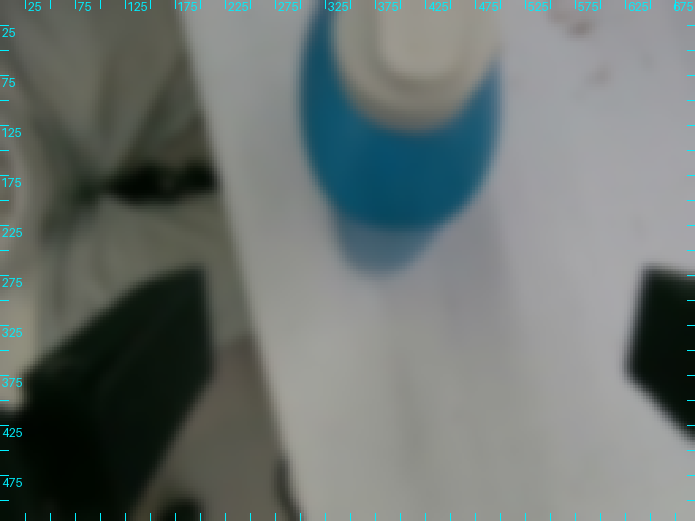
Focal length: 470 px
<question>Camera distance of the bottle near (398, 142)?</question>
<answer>about 10.7 centimeters</answer>
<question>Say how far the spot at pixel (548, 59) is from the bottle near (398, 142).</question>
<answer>about 23.4 centimeters</answer>
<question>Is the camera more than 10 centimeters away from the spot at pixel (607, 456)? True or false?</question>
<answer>true</answer>
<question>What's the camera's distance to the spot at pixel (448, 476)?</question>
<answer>about 26.4 centimeters</answer>
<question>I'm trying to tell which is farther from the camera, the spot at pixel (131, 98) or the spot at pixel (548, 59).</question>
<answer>the spot at pixel (131, 98)</answer>
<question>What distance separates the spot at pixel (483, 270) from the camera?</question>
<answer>about 27.6 centimeters</answer>
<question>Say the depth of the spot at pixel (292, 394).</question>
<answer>about 27.2 centimeters</answer>
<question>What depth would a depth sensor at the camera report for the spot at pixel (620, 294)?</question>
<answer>about 27.2 centimeters</answer>
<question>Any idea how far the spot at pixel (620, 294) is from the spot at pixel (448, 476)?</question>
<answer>about 14.7 centimeters</answer>
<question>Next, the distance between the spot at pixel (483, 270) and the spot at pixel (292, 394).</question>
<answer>about 13.2 centimeters</answer>
